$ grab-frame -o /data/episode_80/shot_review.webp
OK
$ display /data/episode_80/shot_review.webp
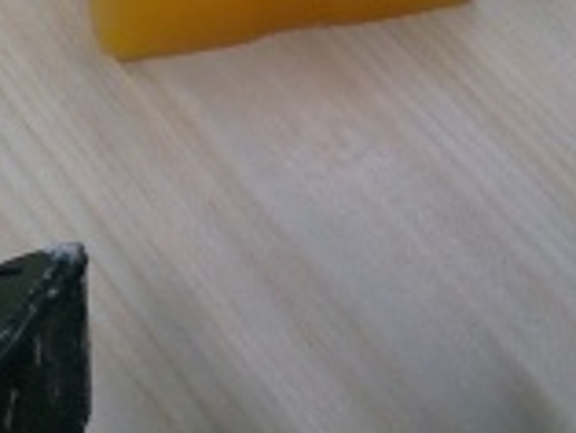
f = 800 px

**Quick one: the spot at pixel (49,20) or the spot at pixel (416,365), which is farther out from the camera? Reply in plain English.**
It's the spot at pixel (49,20).

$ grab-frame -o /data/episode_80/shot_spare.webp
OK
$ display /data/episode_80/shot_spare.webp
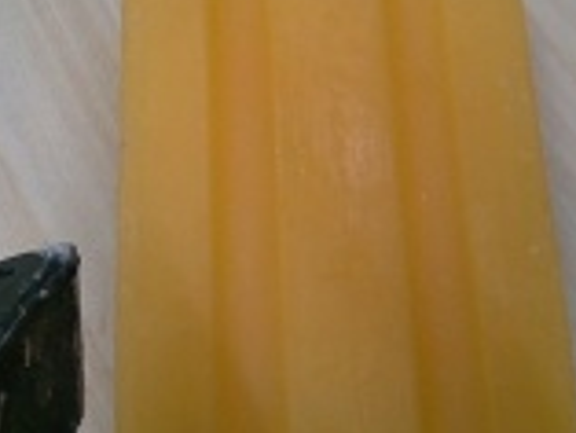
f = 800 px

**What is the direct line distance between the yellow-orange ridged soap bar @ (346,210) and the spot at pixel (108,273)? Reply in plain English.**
About 53 millimetres.

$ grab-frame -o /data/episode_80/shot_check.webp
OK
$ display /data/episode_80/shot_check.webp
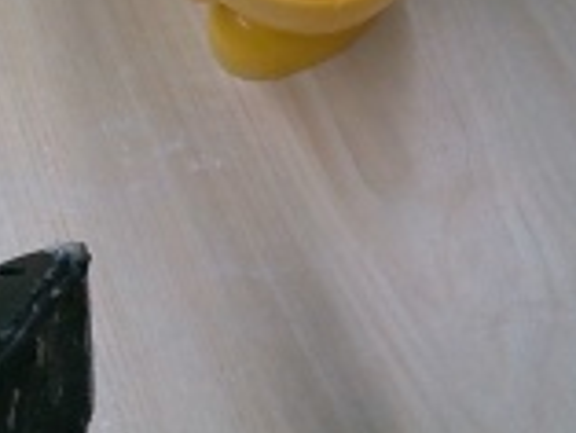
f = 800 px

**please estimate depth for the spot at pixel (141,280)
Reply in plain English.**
I'd say 189 millimetres.

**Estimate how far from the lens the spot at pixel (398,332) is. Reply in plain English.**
183 millimetres, roughly.

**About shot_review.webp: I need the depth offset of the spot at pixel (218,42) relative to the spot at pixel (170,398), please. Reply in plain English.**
21 millimetres more distance.

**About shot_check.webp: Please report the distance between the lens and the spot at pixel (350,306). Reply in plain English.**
186 millimetres, roughly.

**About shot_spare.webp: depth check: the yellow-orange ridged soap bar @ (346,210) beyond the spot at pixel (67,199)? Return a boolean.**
False

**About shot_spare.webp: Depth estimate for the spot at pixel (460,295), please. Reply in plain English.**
Roughly 128 millimetres.

